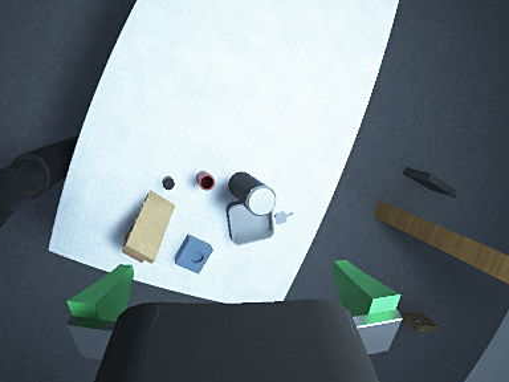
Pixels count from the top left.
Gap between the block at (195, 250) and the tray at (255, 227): 4 cm
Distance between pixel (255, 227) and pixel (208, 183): 15 cm
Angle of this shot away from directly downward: 23 degrees
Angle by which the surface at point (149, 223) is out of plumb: 39 degrees
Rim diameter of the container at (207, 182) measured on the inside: 2 cm
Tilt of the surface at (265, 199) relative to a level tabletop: 1 degree
